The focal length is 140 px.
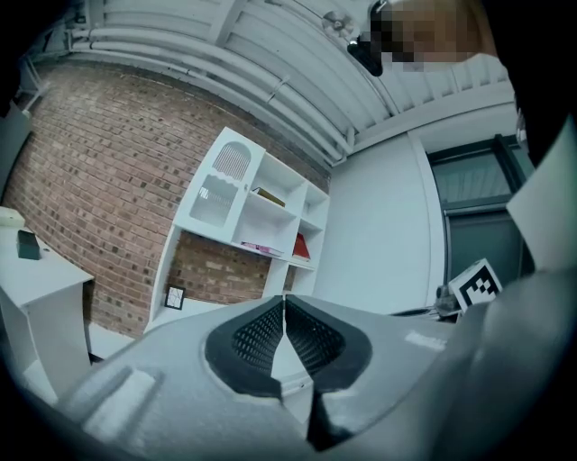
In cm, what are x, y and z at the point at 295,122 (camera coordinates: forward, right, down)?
(113.6, 7.2, -102.8)

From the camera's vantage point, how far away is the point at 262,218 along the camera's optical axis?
1.076 meters

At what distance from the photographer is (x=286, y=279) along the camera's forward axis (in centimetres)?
124.5

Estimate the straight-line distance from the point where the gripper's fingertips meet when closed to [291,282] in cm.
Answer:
123.1

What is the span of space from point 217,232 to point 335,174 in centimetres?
167.0

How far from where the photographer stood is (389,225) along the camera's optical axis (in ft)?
3.270

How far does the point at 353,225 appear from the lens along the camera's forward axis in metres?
1.287

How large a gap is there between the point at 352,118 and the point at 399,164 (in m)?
0.781

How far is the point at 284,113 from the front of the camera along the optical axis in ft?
3.477

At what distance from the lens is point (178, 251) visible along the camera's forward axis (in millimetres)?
765

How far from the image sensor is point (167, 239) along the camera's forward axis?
51.6cm

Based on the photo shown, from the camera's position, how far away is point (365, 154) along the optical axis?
55.51 inches

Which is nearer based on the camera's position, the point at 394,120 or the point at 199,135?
the point at 199,135

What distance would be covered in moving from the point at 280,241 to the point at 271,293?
0.395 meters

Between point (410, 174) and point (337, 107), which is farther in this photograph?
point (337, 107)

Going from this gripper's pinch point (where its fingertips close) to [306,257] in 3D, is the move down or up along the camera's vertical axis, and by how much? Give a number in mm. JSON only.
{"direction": "down", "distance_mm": 185}

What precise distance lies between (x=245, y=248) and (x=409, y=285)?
1.132 m

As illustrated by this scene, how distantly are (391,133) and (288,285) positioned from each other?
193.5 cm

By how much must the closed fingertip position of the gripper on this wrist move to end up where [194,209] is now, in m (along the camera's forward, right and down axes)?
(0.497, -0.480, -0.147)

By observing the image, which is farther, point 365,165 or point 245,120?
point 365,165

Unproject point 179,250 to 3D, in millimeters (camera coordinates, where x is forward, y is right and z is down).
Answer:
(773, -728, 156)

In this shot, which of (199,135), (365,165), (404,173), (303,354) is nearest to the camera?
(303,354)

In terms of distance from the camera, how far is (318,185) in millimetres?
1632

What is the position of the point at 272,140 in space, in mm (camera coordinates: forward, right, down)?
(1285, -159, -928)

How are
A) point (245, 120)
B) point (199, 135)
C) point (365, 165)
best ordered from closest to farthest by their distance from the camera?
point (199, 135), point (245, 120), point (365, 165)

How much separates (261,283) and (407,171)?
1653 millimetres

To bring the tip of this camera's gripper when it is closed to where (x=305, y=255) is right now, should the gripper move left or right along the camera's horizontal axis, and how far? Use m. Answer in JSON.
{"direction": "right", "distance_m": 0.130}
